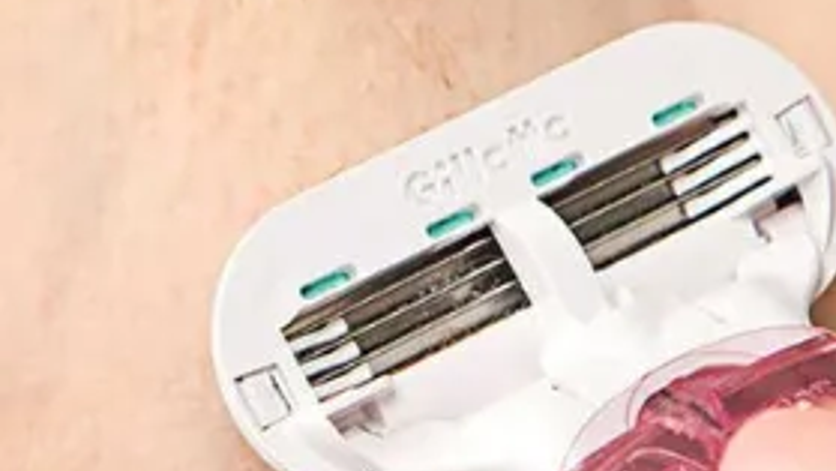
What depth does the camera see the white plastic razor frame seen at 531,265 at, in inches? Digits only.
10.0
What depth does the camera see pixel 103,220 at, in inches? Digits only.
10.0
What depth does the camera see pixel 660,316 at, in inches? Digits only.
10.0
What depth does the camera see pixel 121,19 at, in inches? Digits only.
10.1
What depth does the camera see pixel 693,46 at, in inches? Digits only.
10.6
